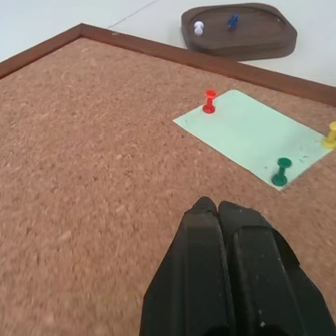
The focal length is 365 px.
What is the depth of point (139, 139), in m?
0.192
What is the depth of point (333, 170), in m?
0.171
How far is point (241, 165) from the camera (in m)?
0.174
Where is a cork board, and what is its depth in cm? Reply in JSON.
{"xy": [30, 237], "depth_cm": 14.7}
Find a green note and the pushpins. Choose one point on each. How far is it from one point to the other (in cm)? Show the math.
Green note: at (255, 135), depth ≈ 19.1 cm
Pushpins: at (280, 171), depth ≈ 16.2 cm
Gap in the image plane ≈ 2.1 cm
Depth gap = 19.1 − 16.2 = 2.9 cm
Total distance = √(gap in the image plane² + depth gap²) = √(2.1² + 2.9²) = 3.6 cm
